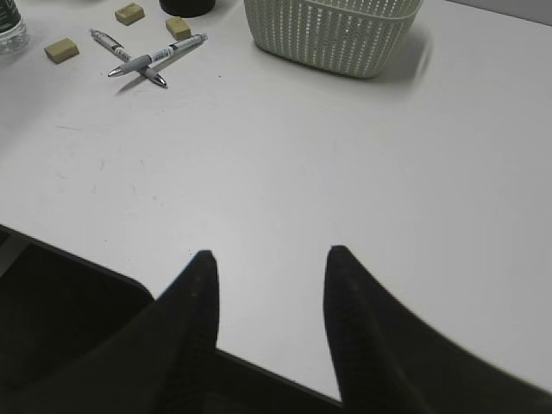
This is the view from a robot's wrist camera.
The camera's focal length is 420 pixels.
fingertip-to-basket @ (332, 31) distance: 411mm
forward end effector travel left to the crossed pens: 419mm
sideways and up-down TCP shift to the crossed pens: left by 140mm, up by 5mm
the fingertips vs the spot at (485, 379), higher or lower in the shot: higher
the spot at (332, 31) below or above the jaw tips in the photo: above
